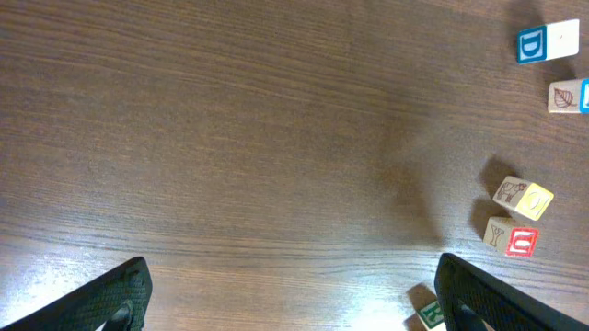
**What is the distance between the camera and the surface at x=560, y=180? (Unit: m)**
0.323 metres

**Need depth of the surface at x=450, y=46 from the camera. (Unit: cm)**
28.1 centimetres

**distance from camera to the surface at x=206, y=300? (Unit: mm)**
302 millimetres

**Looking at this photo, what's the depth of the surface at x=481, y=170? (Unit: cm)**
30.9 centimetres

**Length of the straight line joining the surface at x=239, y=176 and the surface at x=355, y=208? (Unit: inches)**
4.7 inches

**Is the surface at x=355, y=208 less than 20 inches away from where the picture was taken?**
Yes

